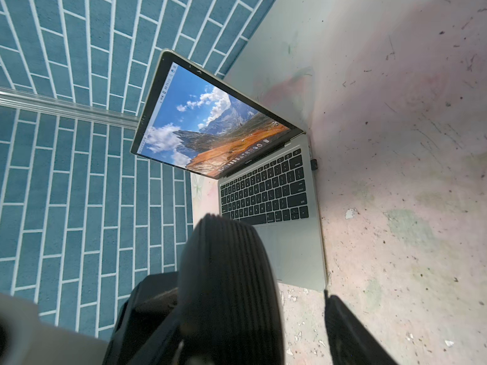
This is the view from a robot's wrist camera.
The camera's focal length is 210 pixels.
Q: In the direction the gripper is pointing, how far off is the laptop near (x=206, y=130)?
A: 272 mm
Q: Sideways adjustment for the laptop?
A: 78 mm left
